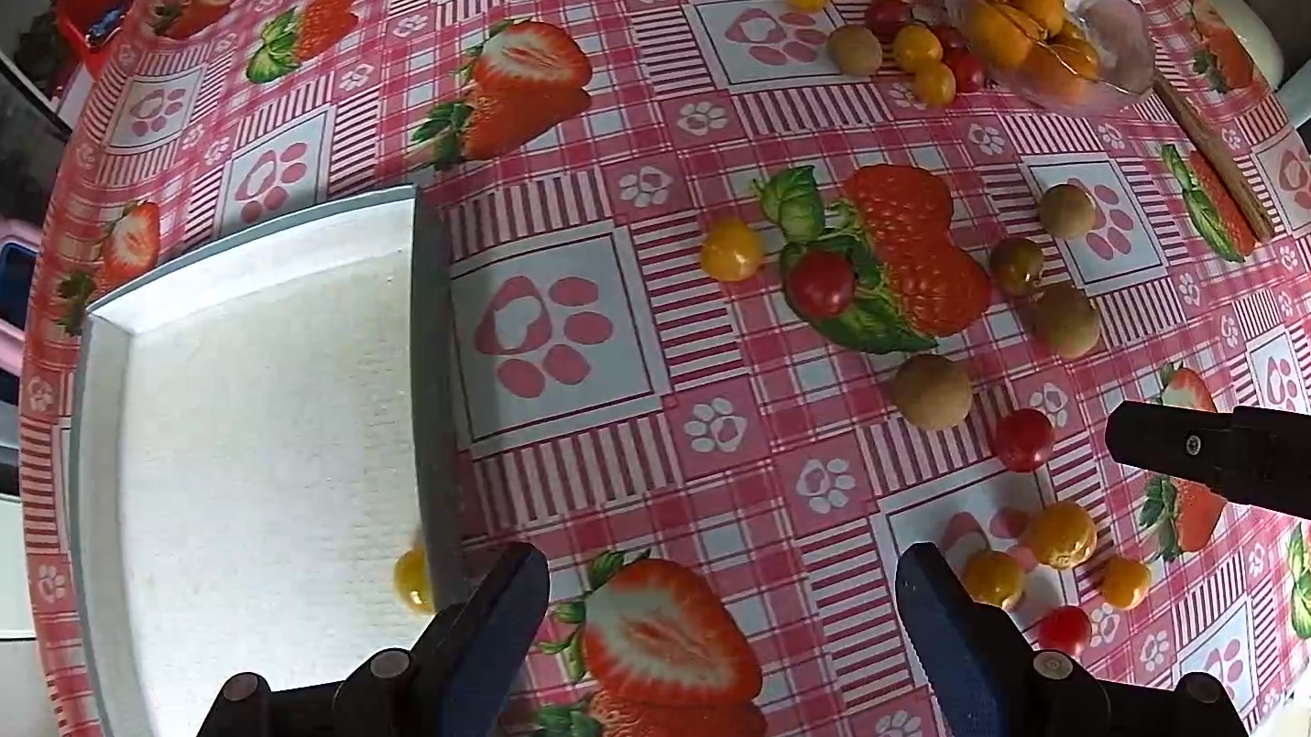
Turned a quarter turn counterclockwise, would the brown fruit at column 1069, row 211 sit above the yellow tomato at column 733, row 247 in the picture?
Yes.

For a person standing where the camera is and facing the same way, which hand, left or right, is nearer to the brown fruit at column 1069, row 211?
Right.

